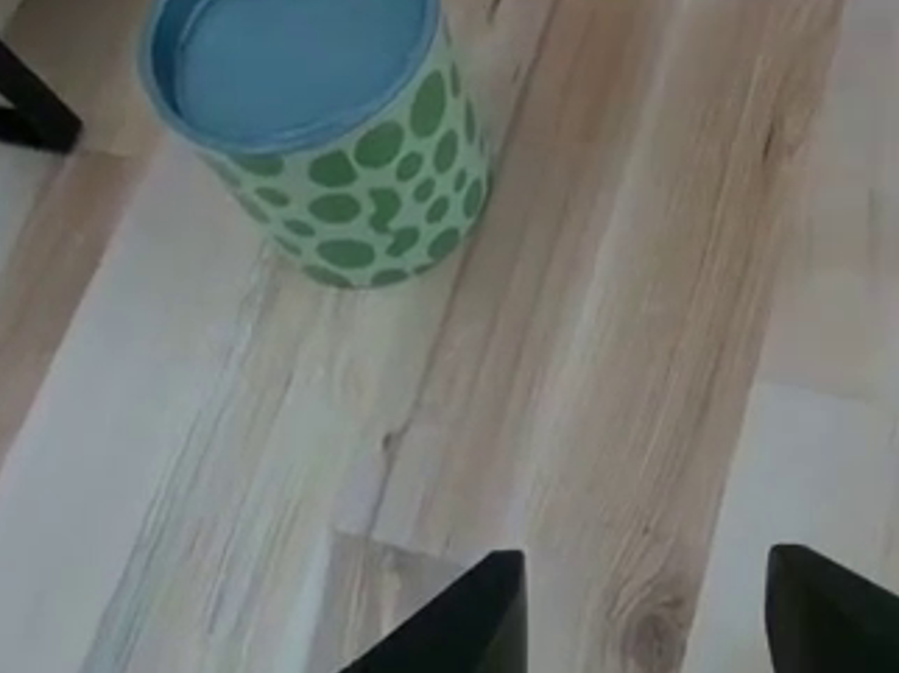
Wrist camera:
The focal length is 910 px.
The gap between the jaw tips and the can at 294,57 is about 6 in.
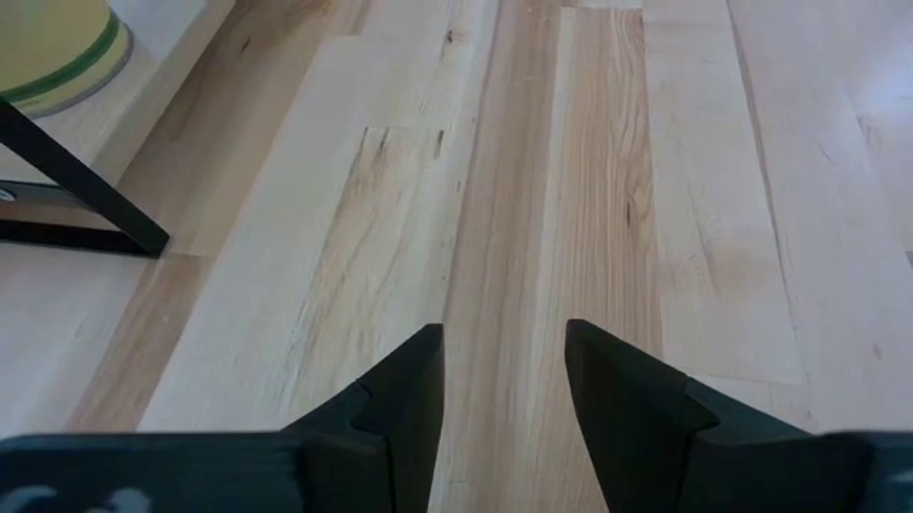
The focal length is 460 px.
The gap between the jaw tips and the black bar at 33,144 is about 6 in.
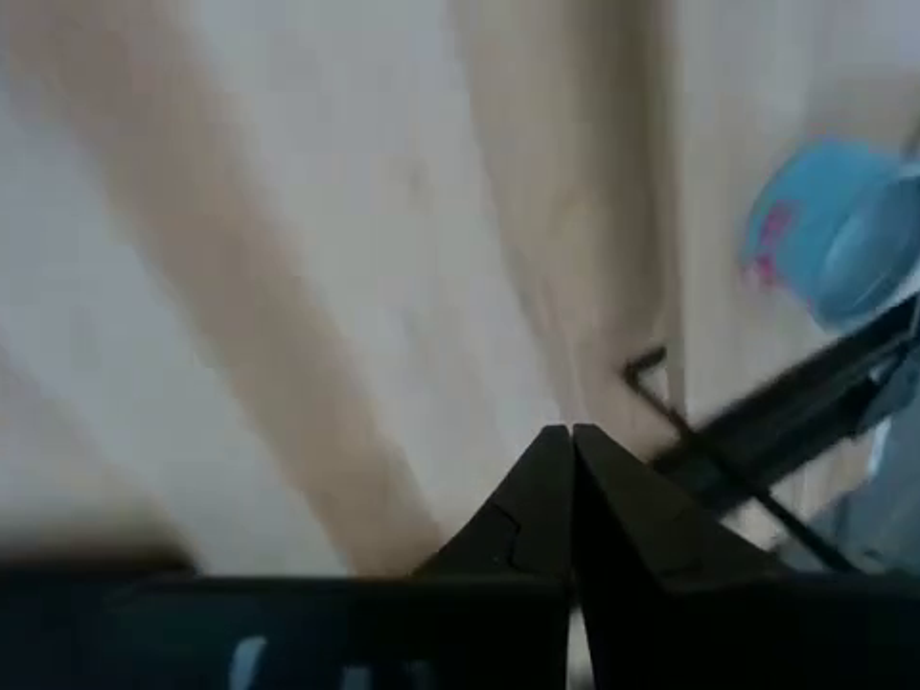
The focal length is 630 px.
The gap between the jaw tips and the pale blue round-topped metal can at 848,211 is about 6 in.
